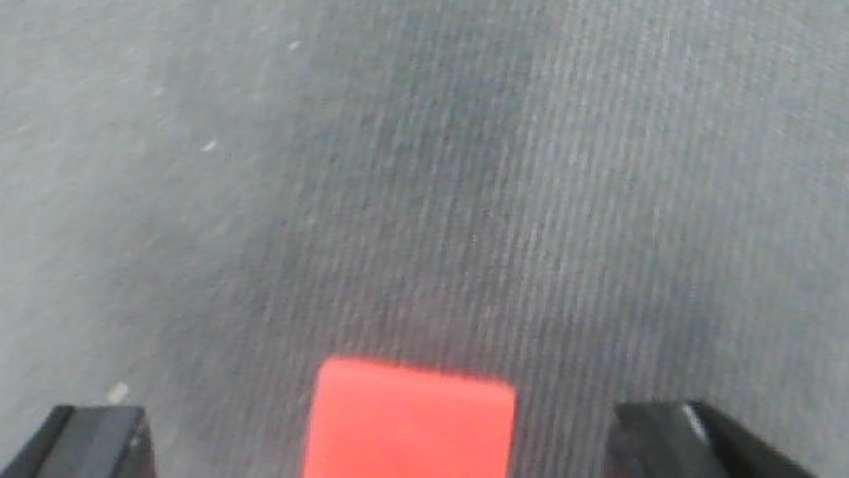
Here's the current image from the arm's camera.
Query: on the wrist cam picture how far up or down is the magnetic block at (408, 446) from where the fingers aim
Result: down 1.4 centimetres
Query: Sideways distance, fingertips to the magnetic block at (408, 446)?
Result: right 0.7 centimetres
Query: Determine the axial distance between the fingertips and the magnetic block at (408, 446).
Result: about 1.8 centimetres
